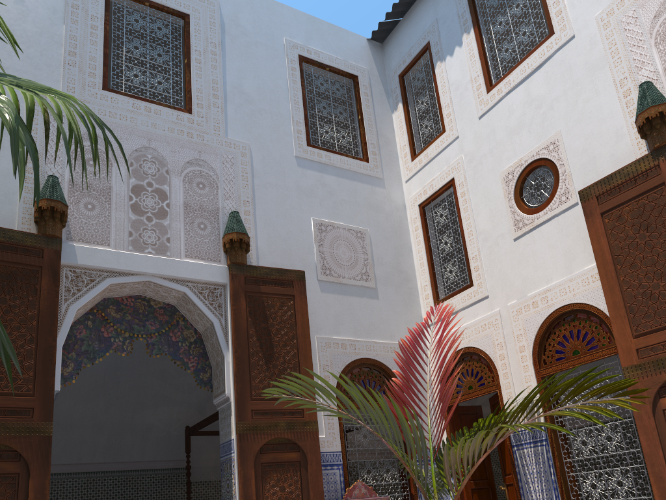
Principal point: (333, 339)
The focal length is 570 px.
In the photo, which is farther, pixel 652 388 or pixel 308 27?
pixel 308 27

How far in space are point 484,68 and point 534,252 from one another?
1.64 meters

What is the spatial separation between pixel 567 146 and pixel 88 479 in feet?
17.1

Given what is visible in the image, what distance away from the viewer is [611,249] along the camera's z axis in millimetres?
3332

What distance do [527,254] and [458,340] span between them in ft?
2.89

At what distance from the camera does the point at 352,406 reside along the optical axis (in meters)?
3.38

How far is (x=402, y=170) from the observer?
5.34 metres

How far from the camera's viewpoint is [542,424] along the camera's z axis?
2.57 meters

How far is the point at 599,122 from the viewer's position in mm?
3575

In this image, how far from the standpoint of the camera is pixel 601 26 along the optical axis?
3599mm

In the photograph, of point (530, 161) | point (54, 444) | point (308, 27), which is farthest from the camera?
point (54, 444)

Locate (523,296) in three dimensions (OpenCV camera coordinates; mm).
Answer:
(1335, -305, 3999)

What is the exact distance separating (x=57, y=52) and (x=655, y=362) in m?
4.29

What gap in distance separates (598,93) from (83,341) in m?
3.65

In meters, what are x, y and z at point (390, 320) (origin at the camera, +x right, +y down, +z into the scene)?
(0.48, -0.16, 4.74)

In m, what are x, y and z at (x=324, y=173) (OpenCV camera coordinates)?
(-0.07, -1.42, 4.86)

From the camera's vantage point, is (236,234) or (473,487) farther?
(473,487)

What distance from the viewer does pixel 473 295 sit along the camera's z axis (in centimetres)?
441

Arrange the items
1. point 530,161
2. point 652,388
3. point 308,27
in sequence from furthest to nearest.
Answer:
point 308,27 → point 530,161 → point 652,388

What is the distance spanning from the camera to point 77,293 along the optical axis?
138 inches

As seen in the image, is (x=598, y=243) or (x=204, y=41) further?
(x=204, y=41)

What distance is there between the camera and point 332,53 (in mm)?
5365

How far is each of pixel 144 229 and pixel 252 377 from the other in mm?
1238
